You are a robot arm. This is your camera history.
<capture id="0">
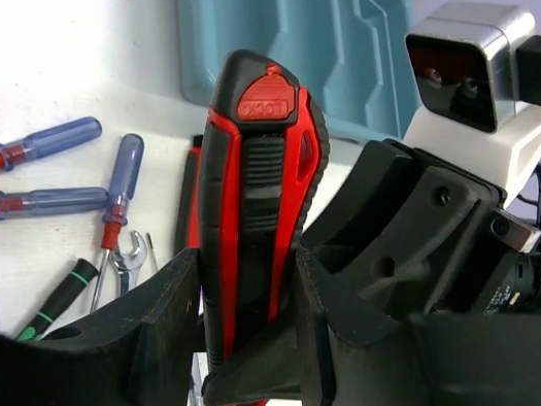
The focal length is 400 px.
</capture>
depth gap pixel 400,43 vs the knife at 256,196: 602 mm.
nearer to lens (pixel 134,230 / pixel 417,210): Pixel 417,210.
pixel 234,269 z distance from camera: 132 mm.
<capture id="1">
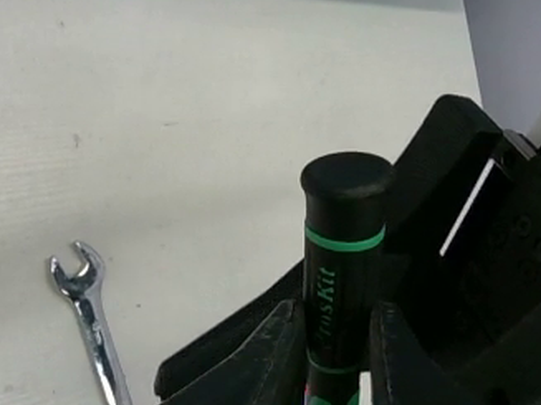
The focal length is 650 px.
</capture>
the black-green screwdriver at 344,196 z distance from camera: 121 mm.
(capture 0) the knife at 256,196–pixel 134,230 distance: 258 mm.
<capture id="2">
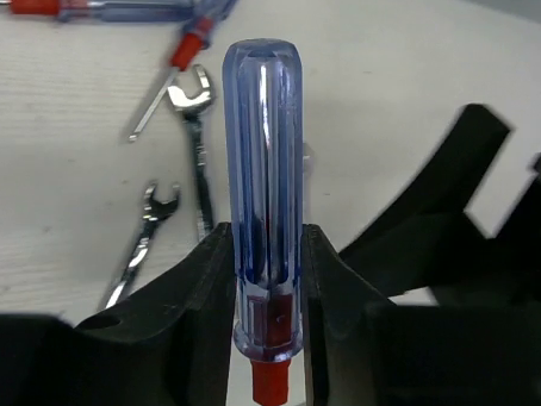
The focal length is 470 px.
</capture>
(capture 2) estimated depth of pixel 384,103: 412 mm.
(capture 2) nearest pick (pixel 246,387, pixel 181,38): Pixel 181,38.
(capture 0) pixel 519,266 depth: 181 mm.
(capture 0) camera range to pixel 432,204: 146 mm.
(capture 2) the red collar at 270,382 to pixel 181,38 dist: 217 mm.
